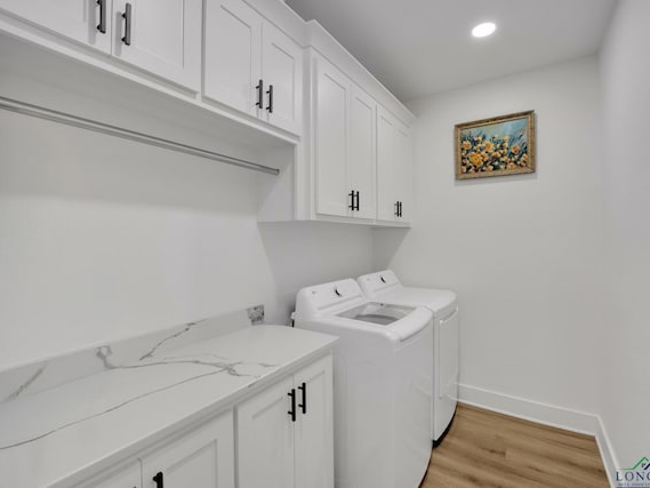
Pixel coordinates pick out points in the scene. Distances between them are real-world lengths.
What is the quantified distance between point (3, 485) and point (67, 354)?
53 centimetres

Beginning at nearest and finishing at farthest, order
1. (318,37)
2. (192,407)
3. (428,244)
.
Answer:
(192,407) → (318,37) → (428,244)

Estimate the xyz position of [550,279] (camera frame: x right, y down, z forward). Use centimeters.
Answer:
(167, 26, 240)

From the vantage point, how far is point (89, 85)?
1067 millimetres

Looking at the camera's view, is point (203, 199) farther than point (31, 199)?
Yes

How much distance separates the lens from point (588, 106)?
226 centimetres

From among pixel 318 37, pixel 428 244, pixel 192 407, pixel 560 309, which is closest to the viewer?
pixel 192 407

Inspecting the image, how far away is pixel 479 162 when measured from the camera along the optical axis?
8.62 ft

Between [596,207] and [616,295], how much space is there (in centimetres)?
70

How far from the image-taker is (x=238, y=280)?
1.76m

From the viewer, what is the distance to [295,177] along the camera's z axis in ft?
5.56

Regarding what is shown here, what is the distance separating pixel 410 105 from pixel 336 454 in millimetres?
2771

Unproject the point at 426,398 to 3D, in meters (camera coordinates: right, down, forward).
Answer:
(0.59, 0.90, 1.90)

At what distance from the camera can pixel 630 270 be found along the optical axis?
1.52m

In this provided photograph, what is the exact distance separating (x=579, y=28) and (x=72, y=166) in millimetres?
2738

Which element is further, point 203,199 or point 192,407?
point 203,199

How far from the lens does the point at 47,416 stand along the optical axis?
35.5 inches

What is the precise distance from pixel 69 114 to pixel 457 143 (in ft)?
8.42

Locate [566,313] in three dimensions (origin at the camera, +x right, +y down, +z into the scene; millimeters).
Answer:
(1748, 504, 2348)

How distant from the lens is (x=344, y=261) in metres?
2.70

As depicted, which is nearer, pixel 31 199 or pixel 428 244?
pixel 31 199

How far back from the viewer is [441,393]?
2138mm

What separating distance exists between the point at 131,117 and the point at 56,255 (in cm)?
58
